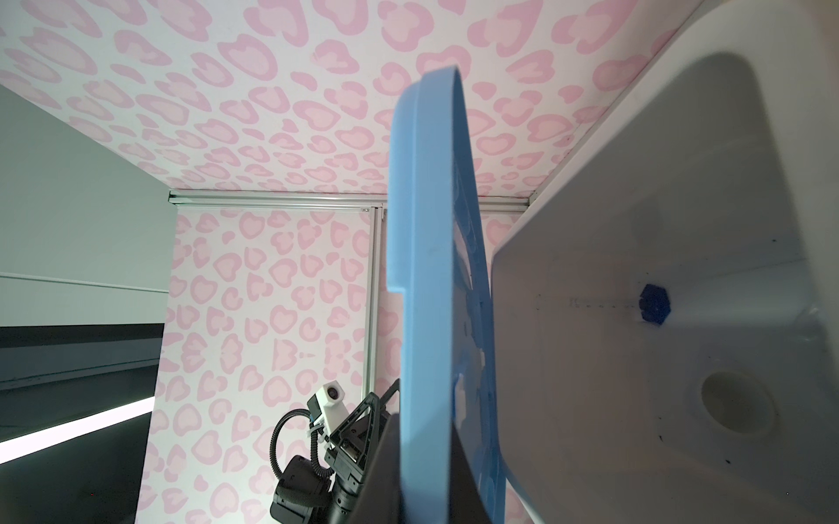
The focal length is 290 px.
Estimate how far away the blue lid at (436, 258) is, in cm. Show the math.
Actual size ≈ 9.3 cm
Opposite edges: (424, 75), (450, 447)
Size in pixels = √((450 - 424)² + (447 - 75)²) = 373 px
Depth = focal length · actual size / size in pixels = 290 · 9.3 / 373 = 7.2 cm
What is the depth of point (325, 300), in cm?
77.3
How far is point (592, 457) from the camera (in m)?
0.303
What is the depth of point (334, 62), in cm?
39.9
